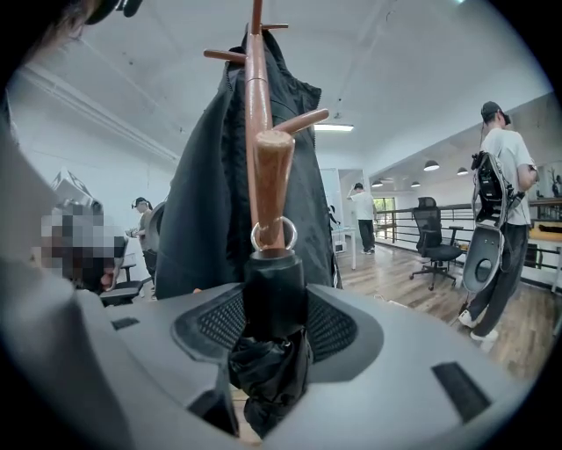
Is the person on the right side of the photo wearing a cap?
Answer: Yes, the person on the right is wearing a dark cap.
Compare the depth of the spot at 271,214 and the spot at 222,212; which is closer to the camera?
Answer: the spot at 271,214
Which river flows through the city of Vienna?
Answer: The Danube
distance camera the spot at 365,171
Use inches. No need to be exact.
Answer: 142 inches
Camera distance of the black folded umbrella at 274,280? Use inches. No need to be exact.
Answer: 3 inches
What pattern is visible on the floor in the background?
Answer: The floor has a wood-grain pattern arranged in planks.
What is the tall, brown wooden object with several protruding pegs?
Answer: A coat rack
